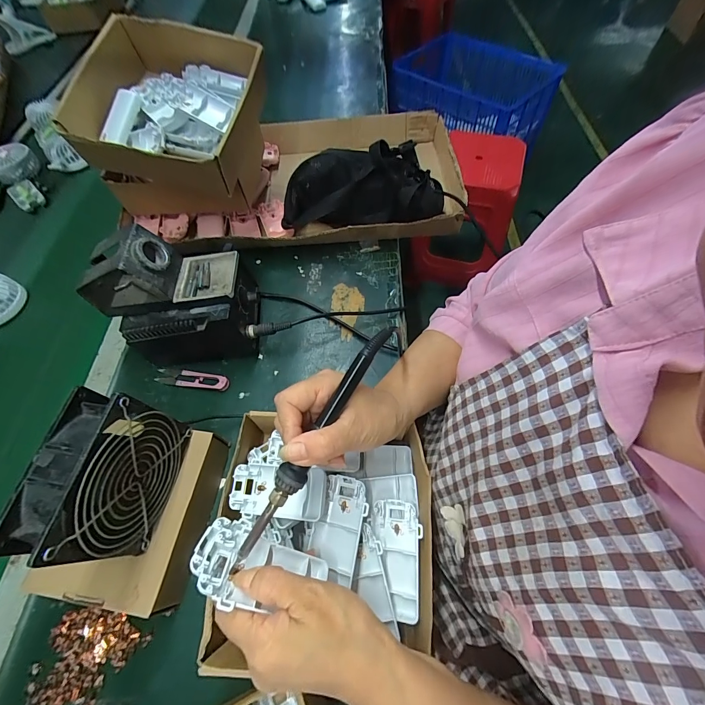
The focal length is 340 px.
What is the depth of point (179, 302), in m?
0.371
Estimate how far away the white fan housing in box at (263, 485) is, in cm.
32.6
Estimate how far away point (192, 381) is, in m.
0.451
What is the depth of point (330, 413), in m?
0.249
